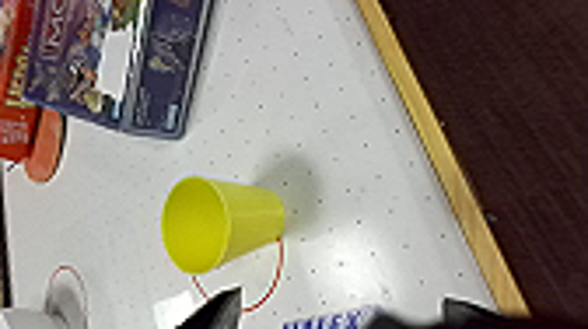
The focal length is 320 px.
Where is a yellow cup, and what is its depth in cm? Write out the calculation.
Location: (197, 236)
Endpoints: (162, 225), (281, 225)
Size in pixels = 281 − 162 = 119 px
True size ≈ 9.3 cm
Distance = focal length × true size / size in pixels = 320 × 9.3 / 119 = 25.0 cm
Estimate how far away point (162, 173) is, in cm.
37.0
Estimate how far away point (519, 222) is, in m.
0.794
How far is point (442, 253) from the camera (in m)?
0.207
